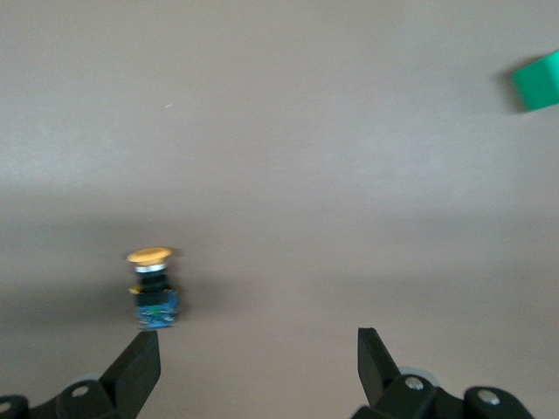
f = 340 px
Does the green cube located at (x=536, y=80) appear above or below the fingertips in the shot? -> The green cube located at (x=536, y=80) appears above the fingertips in the shot.
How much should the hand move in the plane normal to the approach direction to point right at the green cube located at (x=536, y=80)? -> Move the gripper 0.280 metres right and 0.173 metres up.
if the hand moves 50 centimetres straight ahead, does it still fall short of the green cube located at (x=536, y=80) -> Nope
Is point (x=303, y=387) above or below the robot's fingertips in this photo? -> Point (x=303, y=387) appears below the robot's fingertips in the photo.
